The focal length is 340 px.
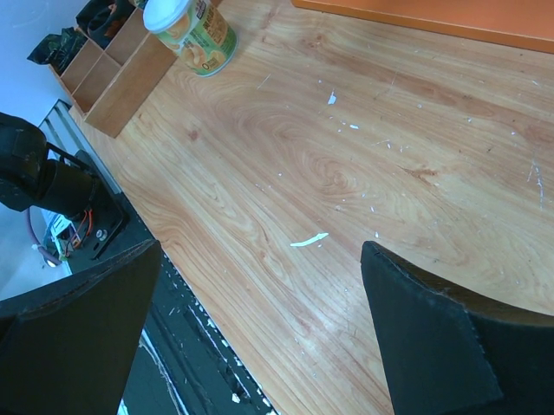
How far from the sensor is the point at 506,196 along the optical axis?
0.716 feet

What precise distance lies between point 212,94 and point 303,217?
0.216m

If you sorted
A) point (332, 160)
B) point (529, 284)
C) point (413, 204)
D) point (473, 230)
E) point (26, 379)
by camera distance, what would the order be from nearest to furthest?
point (26, 379) → point (529, 284) → point (473, 230) → point (413, 204) → point (332, 160)

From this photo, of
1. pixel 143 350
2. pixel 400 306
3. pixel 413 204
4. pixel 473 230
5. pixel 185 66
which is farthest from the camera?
pixel 185 66

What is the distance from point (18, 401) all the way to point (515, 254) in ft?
0.794

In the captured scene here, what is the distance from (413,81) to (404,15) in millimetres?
66

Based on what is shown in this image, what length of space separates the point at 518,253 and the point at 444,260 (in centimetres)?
4.1

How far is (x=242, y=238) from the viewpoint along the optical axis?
313mm

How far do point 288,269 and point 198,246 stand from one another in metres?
0.105

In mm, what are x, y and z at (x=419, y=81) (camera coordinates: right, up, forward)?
(118, 105, 278)

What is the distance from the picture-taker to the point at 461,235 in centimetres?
22.3

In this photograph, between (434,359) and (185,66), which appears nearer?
(434,359)

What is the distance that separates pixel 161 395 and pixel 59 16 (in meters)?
0.641

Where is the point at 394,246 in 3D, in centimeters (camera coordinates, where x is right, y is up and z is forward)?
(8.5, -2.8, 24.3)

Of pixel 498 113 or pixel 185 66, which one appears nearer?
pixel 498 113

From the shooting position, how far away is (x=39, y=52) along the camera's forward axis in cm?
55.8

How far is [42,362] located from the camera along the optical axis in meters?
0.076

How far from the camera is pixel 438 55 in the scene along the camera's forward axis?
0.277m

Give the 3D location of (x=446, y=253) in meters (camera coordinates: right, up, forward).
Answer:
(0.113, -0.031, 0.224)

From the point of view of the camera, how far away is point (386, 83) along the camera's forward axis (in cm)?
29.3

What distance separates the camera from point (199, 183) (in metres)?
0.367

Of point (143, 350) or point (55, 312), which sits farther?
point (143, 350)

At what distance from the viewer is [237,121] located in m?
0.370
